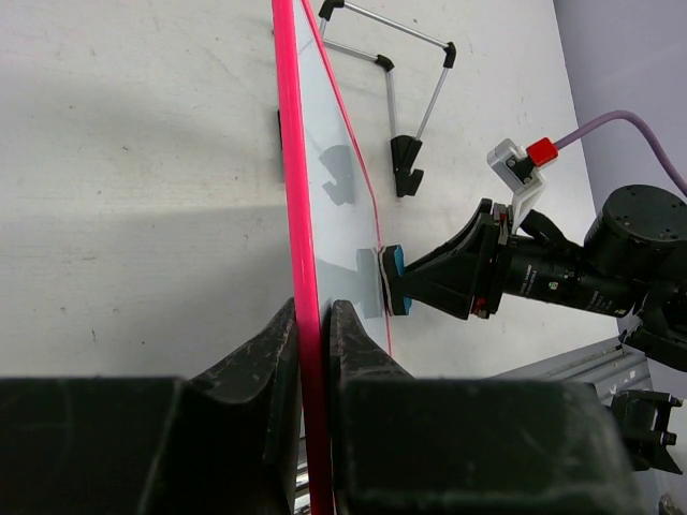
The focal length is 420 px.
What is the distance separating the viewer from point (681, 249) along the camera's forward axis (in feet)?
0.976

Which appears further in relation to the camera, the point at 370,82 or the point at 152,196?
the point at 370,82

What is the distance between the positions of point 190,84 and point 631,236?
381 millimetres

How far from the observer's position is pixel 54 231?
30.8cm

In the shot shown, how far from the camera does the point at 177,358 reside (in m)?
0.342

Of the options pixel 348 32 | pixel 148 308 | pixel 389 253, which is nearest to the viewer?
pixel 148 308

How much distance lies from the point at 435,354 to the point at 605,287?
20.2cm

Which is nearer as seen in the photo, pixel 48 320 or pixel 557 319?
pixel 48 320

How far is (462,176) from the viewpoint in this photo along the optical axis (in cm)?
56.8

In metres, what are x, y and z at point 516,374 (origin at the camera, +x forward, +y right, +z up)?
(0.566, 0.245, -0.153)

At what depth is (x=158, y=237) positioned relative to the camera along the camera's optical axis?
347 millimetres

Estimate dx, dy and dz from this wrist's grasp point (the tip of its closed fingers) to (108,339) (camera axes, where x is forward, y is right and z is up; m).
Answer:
(0.168, -0.166, -0.042)

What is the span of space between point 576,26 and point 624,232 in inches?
28.26

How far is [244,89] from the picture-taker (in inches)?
16.12

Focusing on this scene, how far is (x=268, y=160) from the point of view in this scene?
413 mm

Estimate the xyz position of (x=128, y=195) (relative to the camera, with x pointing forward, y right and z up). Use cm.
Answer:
(33.9, -16.8, 5.3)

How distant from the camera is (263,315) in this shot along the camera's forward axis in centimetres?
38.7

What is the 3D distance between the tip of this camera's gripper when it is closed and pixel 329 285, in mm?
12

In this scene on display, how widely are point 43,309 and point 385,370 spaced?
30.7cm

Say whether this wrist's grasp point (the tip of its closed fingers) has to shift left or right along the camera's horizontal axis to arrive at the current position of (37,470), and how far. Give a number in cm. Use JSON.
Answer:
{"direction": "left", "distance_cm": 1.6}

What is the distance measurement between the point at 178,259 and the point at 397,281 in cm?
20.7

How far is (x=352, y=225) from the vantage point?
21.9 centimetres

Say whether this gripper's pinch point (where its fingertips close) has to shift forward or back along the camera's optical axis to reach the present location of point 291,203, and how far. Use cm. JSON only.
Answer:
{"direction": "back", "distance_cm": 2.5}

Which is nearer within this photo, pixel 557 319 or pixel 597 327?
pixel 557 319

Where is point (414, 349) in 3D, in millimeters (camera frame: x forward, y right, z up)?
(478, 90, -100)

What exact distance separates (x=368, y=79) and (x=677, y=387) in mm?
738

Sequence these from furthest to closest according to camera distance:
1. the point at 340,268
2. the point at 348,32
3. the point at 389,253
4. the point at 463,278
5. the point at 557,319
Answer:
1. the point at 557,319
2. the point at 348,32
3. the point at 389,253
4. the point at 463,278
5. the point at 340,268
